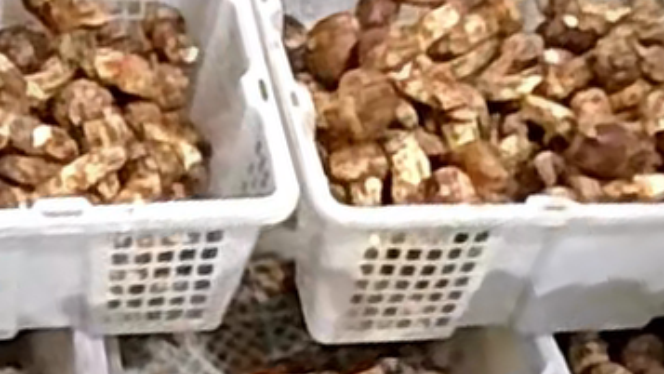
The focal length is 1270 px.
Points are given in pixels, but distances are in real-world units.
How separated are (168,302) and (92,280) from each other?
66mm

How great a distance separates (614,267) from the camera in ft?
3.053

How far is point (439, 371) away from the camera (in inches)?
44.24

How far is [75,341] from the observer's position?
91.4 centimetres

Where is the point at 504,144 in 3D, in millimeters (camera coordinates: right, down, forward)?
(136, -34, 1025)

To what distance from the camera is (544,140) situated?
103.3 centimetres

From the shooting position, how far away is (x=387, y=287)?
2.936ft

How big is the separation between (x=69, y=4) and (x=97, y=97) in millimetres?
113

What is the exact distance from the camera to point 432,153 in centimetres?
102.8

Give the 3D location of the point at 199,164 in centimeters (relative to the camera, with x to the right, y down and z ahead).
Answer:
(-10.2, -1.7, 97.6)

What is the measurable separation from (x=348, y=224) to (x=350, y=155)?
0.176 m

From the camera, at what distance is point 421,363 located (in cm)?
112.9

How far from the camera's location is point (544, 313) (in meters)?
0.969

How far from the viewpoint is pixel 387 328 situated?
0.927 m

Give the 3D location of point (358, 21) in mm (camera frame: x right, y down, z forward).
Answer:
(21, -139, 1066)

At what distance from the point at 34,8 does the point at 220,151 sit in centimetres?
18.7

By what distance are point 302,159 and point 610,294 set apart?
262 mm

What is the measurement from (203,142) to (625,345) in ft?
1.254
